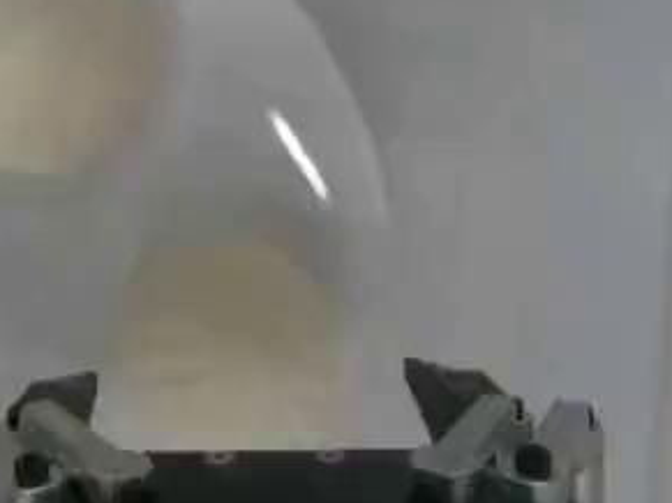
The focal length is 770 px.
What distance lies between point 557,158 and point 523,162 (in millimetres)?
24

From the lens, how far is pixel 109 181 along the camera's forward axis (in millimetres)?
272

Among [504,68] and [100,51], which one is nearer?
[100,51]

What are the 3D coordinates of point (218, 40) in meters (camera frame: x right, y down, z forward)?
(-0.044, -0.079, 0.279)

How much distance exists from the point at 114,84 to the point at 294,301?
0.111 metres

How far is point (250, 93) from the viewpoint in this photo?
0.946 ft

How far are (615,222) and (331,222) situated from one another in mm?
194

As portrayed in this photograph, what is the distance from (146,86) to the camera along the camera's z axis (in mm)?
273

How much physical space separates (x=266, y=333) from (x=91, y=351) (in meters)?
0.070

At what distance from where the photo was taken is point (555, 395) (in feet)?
1.354

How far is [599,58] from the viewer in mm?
421

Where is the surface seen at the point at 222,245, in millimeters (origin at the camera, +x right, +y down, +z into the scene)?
(-45, -2, 296)

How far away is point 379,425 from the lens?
0.338 meters

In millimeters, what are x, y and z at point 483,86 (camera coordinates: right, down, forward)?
(69, -80, 378)

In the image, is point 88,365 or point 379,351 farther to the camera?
point 379,351

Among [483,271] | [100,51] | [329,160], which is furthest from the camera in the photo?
[483,271]

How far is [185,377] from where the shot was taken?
0.959ft

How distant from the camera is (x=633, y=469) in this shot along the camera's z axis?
44.9 cm

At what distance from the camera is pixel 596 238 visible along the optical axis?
0.425 meters

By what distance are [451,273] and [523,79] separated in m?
0.105

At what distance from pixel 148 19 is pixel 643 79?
290 millimetres

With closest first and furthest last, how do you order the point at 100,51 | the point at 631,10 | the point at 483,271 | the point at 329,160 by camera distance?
1. the point at 100,51
2. the point at 329,160
3. the point at 483,271
4. the point at 631,10
